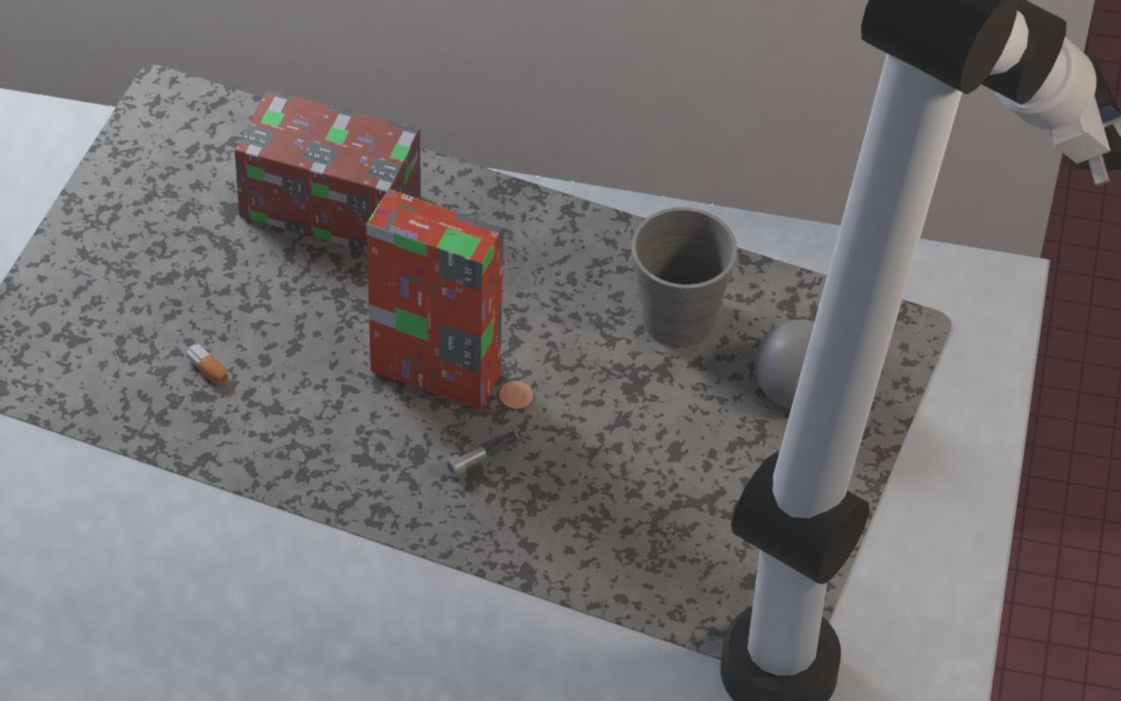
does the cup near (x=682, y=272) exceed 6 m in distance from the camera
No.
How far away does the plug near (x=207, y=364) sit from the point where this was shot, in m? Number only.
2.53
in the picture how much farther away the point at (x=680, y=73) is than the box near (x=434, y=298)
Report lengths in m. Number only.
0.60
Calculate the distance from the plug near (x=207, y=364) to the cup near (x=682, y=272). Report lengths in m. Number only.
0.36
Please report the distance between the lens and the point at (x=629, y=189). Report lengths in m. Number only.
3.18
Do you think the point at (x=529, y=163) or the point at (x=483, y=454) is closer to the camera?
point at (x=483, y=454)
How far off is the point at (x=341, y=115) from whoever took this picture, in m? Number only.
2.60
